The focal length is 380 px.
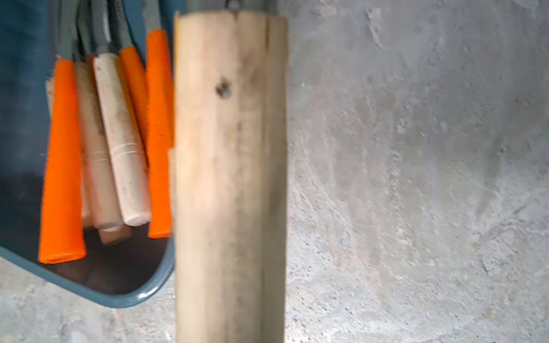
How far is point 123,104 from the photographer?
0.904 feet

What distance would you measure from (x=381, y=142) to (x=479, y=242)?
76 mm

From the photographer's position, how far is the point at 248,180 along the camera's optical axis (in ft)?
0.20

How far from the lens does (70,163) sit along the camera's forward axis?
25.4cm

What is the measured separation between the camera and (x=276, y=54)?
6.3cm

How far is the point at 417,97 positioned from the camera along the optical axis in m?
0.25

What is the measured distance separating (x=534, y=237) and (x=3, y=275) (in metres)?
0.43

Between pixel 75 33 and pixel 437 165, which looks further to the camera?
pixel 75 33

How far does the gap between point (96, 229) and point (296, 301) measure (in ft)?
0.51

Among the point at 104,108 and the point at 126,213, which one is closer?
the point at 126,213

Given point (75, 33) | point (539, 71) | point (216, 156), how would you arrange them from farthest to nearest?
point (75, 33) → point (539, 71) → point (216, 156)

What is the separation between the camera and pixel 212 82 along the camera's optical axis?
60 mm

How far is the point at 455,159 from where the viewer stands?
23.9 cm

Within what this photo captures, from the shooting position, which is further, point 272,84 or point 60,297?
point 60,297

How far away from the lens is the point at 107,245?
29.0cm

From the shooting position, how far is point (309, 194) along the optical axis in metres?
0.26

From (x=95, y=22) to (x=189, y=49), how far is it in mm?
301

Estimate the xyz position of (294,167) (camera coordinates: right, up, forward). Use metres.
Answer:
(0.012, 0.002, 0.265)

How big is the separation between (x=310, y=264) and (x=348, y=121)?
9.1 cm

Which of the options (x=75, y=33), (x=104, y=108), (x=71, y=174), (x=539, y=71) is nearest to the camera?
(x=539, y=71)

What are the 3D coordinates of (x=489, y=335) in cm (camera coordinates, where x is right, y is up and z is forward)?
(11.9, -8.7, 22.8)

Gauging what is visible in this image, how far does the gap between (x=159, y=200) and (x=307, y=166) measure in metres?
0.10

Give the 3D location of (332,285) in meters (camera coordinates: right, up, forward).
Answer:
(0.037, -0.070, 0.253)
